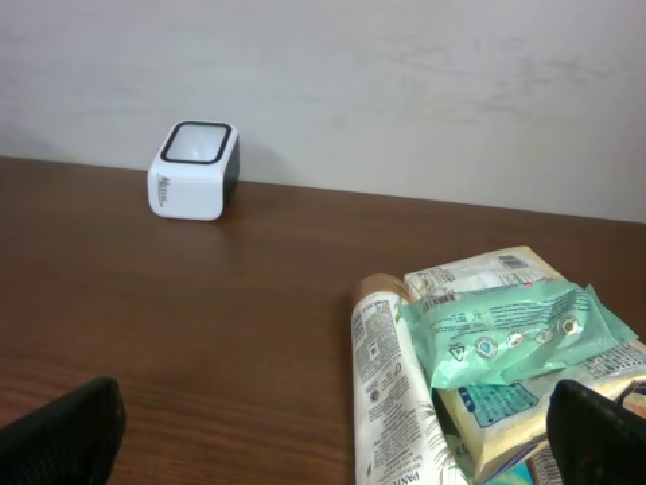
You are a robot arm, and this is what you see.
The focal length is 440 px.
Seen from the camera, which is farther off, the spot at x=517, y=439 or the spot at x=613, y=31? The spot at x=613, y=31.
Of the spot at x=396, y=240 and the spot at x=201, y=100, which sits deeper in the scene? The spot at x=201, y=100.
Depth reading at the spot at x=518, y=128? 55.8 centimeters.
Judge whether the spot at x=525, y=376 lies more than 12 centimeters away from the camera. Yes.
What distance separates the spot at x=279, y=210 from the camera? 57.5 centimeters.
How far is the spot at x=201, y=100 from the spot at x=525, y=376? 53.9 centimeters.
